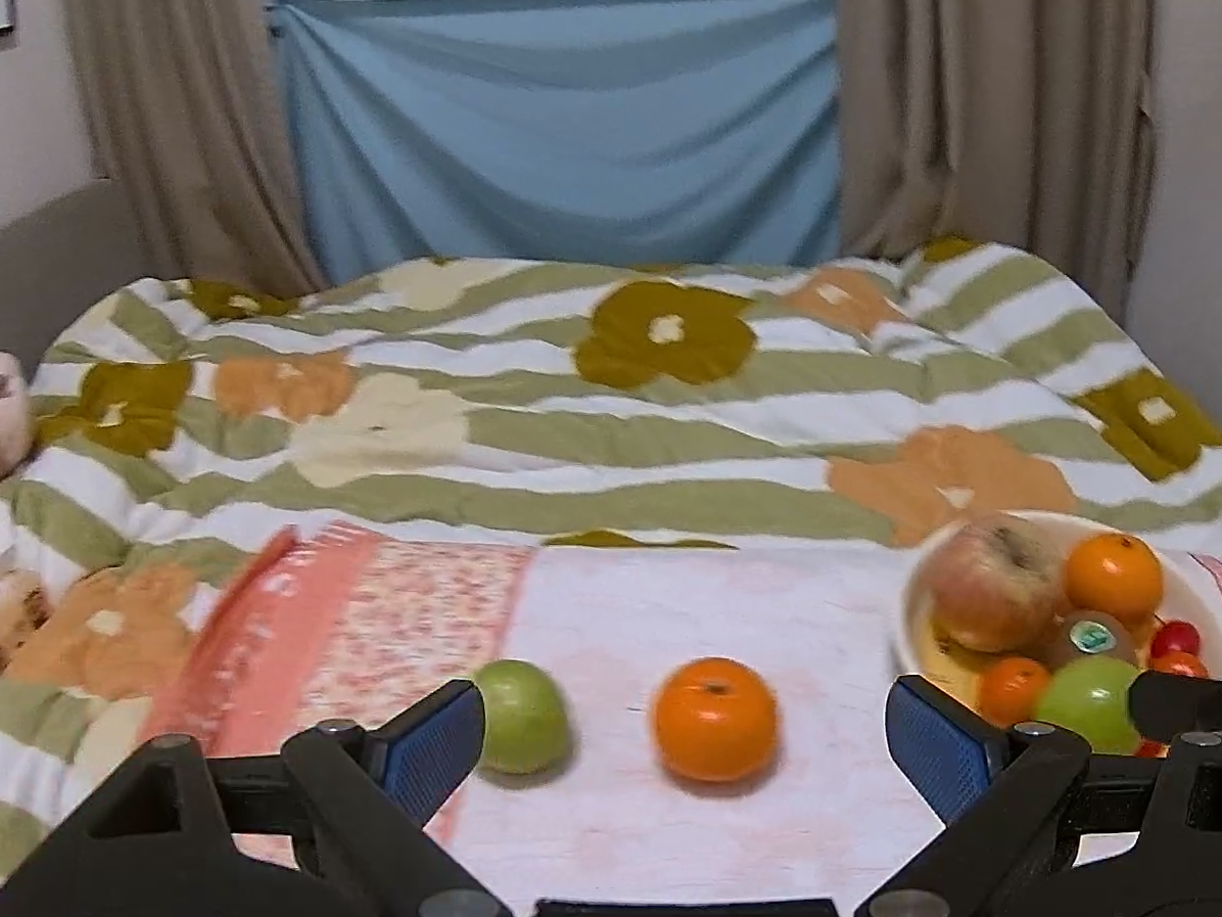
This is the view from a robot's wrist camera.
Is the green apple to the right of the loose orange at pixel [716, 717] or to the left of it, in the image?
Left.
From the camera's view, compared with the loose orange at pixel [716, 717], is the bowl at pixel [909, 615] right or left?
Right.
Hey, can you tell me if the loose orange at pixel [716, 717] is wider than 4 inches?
No.
